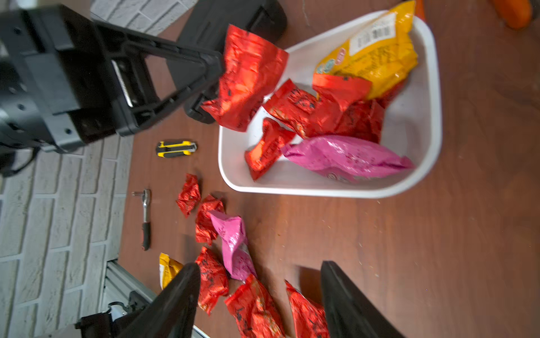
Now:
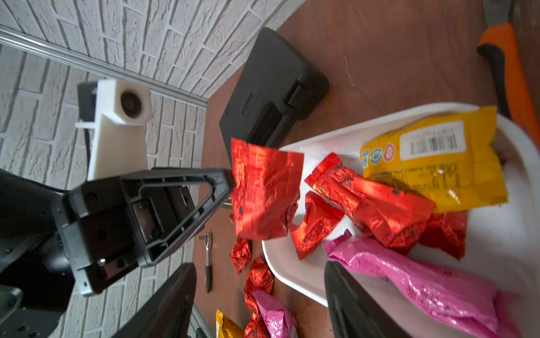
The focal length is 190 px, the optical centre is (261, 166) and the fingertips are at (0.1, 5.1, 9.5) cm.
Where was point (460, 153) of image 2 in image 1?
[391, 38]
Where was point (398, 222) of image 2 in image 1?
[346, 100]
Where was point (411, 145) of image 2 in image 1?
[359, 40]
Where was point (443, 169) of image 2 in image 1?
[379, 52]
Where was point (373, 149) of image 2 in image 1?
[326, 62]
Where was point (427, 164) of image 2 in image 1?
[369, 51]
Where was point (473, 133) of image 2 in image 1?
[399, 23]
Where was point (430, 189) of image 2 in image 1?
[369, 70]
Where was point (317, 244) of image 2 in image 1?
[271, 163]
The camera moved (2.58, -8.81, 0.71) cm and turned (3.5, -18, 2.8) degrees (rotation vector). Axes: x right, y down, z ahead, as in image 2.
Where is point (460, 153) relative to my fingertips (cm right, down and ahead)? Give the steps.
Match in image 1: (391, 38)
Lens distortion: small
With the camera's turn undone = (391, 38) rotated by (-3.5, 18, -2.8) degrees = (487, 7)
Shift in y = 7 − 153 = -146 px
Pixels from centre = 7 − 166 = -159 px
Depth = (focal length × move down − pixels from centre × move ahead) ÷ shift = (190 × (-8.81) − (-159) × 0.71) ÷ (-146) = (-1673.9 − (-112.89)) ÷ (-146) = -1561.01 ÷ (-146) = 10.7 cm
Right of the camera = (x − centre x) × depth ÷ focal length = (460 − 261) × 10.7 ÷ 190 = 11.2 cm
Down from the camera = (y − centre y) × depth ÷ focal length = (153 − 166) × 10.7 ÷ 190 = -0.7 cm
From the fingertips = (right, down, depth) − fingertips = (11.2, -0.7, 10.7) − (0.1, 5.1, 9.5) = (11.1, -5.8, 1.2) cm
Between the fingers? no
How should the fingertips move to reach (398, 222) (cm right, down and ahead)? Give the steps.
Match in image 1: (346, 100)
Lens distortion: small
With the camera's turn undone = (346, 100) rotated by (-3.5, 18, -2.8) degrees = (425, 93)
Shift in y = 93 − 222 = -129 px
Pixels from centre = 93 − 166 = -73 px
Depth = (focal length × move down − pixels from centre × move ahead) ÷ shift = (190 × (-8.81) − (-73) × 0.71) ÷ (-129) = (-1673.9 − (-51.83)) ÷ (-129) = -1622.07 ÷ (-129) = 12.6 cm
Right of the camera ≈ 9.2 cm
Down from the camera ≈ 3.5 cm
From the fingertips = (right, down, depth) − fingertips = (9.2, 3.5, 12.6) − (0.1, 5.1, 9.5) = (9.1, -1.6, 3.1) cm
Between the fingers? no
